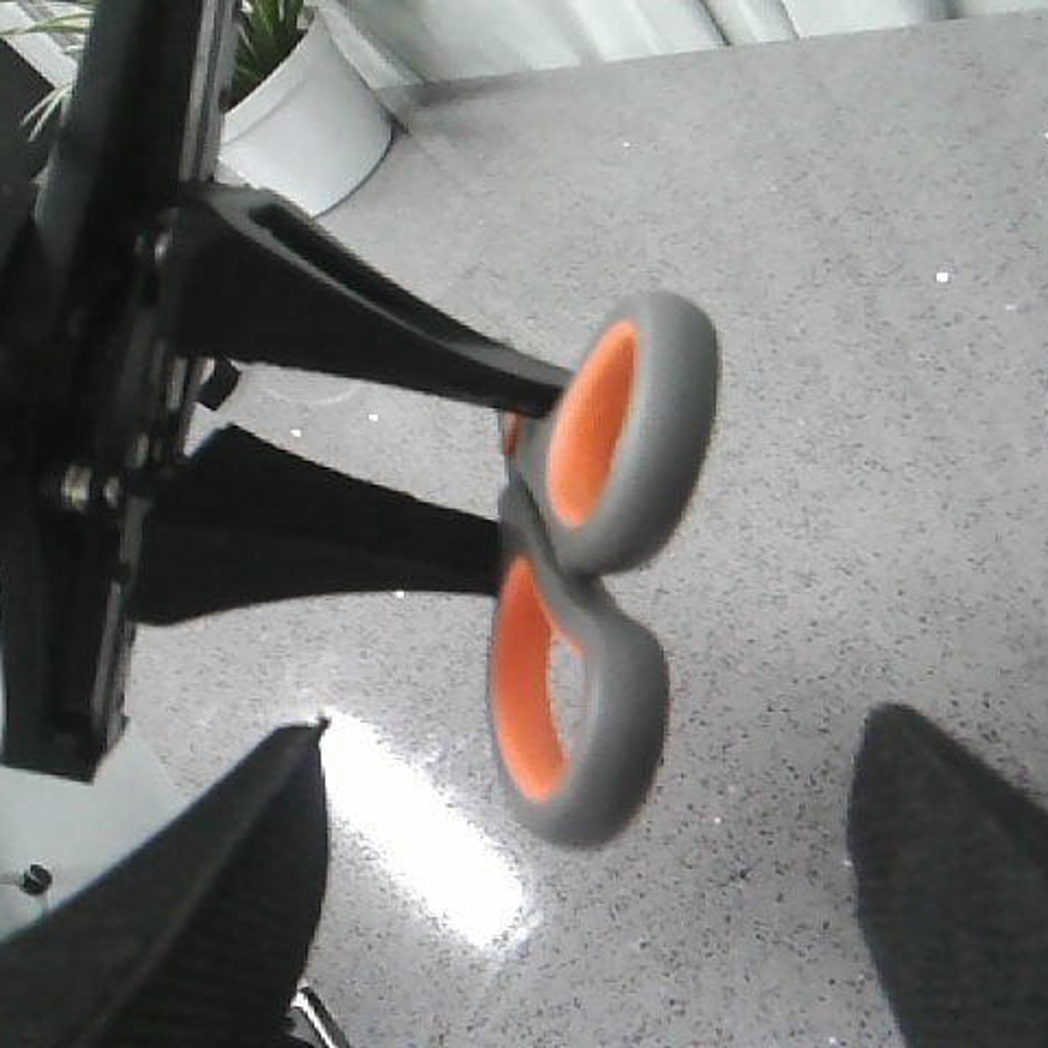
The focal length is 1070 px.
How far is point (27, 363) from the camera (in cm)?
17.7
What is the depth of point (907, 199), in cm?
57.0
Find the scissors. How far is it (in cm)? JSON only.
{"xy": [575, 468], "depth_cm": 16.2}
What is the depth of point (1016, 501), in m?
0.418
